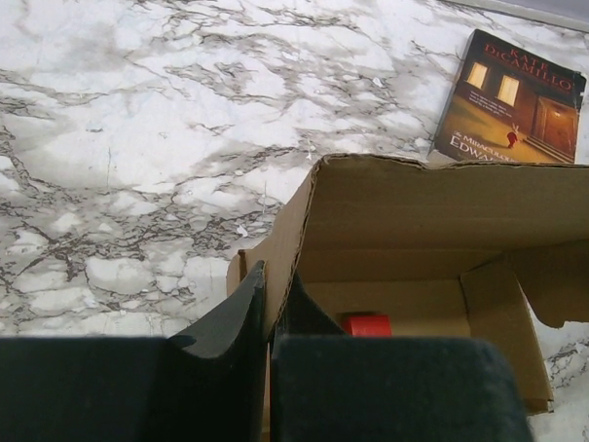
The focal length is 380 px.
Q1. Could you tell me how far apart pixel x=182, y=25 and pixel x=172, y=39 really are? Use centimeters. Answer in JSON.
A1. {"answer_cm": 1.9}

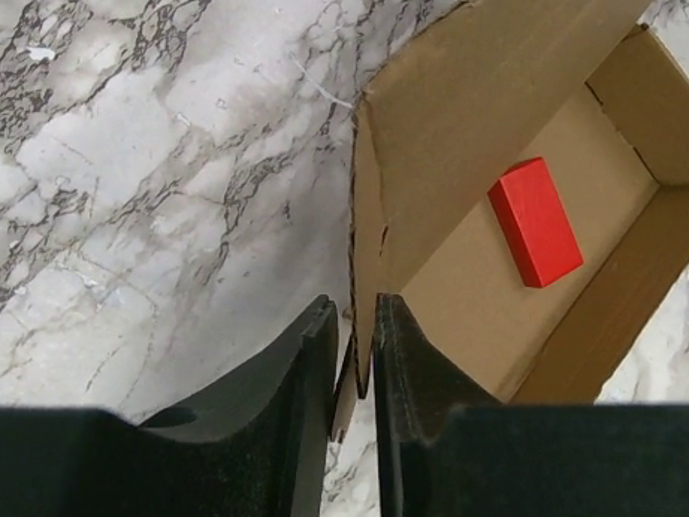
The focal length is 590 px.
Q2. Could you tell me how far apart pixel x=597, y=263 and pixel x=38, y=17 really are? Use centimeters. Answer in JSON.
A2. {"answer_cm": 27.8}

